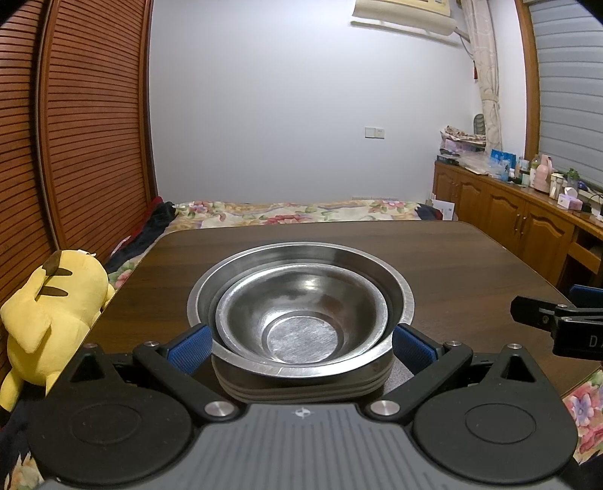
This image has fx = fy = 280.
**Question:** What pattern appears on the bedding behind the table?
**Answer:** A floral pattern.

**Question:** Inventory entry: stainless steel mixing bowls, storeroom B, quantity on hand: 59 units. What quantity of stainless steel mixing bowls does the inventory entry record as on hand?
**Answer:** The inventory entry records 59 units on hand.

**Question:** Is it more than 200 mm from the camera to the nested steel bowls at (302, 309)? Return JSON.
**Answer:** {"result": true}

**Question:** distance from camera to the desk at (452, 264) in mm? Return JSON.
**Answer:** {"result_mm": 411}

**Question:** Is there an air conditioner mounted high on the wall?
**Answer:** Yes, there is.

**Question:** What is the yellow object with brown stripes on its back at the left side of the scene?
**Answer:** A plush toy.

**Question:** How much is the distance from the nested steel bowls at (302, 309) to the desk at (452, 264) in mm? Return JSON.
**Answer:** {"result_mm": 286}

